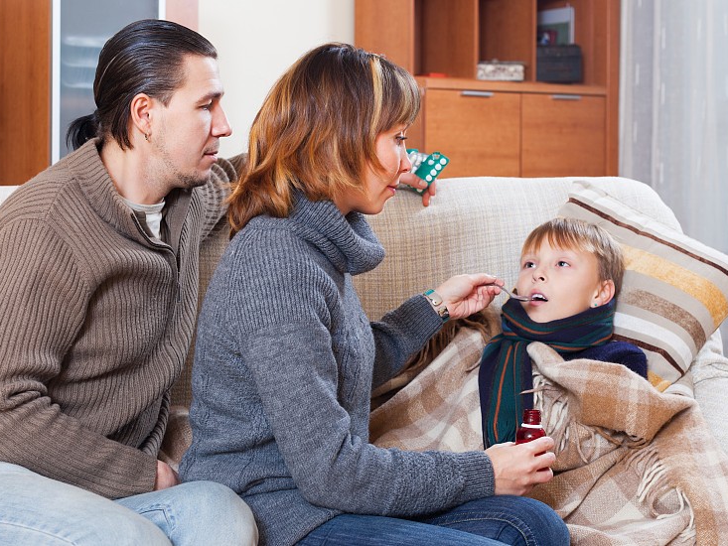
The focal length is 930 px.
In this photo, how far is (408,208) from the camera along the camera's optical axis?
6.38 feet

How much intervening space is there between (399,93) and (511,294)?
1.80 feet

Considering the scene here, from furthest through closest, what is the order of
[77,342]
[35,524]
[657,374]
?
[657,374] → [77,342] → [35,524]

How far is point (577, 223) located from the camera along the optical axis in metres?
1.79

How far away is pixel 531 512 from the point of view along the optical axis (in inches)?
50.3

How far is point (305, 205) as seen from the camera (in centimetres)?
130

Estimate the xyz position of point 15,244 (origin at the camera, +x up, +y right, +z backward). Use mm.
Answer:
(40, -494, -1325)

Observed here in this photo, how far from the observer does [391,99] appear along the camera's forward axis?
133 centimetres

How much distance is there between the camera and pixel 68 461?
1335 millimetres

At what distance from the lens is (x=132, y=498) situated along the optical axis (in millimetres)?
1336

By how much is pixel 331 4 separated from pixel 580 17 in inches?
42.0

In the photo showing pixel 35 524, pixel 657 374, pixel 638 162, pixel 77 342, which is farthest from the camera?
pixel 638 162

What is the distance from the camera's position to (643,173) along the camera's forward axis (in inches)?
149

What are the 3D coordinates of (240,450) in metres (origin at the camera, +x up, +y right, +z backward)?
(-0.24, -0.17, -1.28)

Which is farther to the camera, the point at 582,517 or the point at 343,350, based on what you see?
the point at 582,517

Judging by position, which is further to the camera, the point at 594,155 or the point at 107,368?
the point at 594,155

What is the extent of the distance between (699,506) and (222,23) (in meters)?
2.66

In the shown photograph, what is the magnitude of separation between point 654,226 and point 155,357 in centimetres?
104

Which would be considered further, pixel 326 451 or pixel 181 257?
pixel 181 257

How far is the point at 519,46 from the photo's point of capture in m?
3.88

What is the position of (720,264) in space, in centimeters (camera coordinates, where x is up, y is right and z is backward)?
(2, 70, -183)

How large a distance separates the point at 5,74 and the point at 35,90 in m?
0.24

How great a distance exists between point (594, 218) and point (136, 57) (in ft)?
3.14
